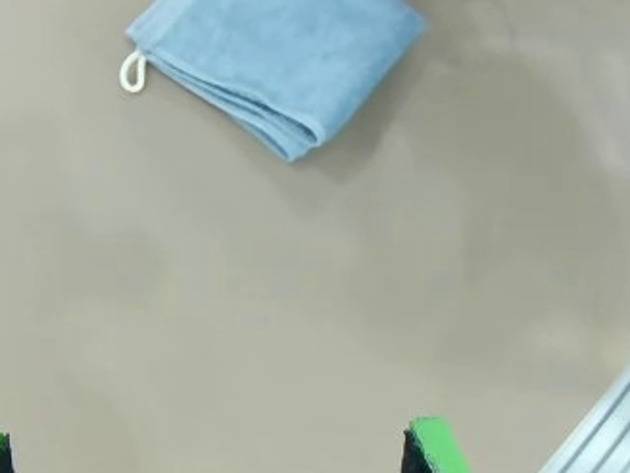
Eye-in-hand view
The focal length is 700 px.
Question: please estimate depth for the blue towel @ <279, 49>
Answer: 21 inches

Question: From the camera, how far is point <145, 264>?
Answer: 19 inches

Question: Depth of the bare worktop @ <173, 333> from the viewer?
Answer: 19 inches

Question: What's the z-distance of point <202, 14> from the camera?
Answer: 22 inches

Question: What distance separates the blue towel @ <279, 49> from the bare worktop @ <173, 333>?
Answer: 9 inches

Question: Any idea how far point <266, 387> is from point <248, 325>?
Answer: 2 inches

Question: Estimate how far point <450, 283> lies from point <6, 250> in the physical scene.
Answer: 13 inches

